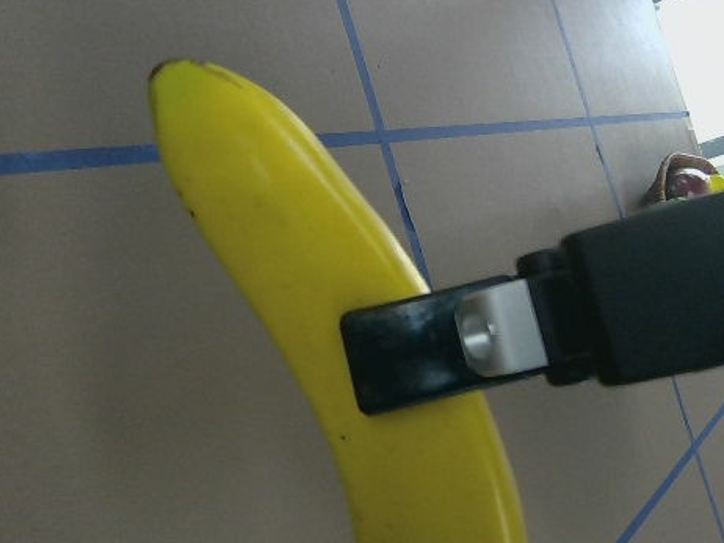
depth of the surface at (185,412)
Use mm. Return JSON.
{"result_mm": 378}
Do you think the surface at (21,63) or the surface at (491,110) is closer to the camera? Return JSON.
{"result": "surface at (21,63)"}
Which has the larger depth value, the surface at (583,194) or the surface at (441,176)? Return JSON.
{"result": "surface at (583,194)"}
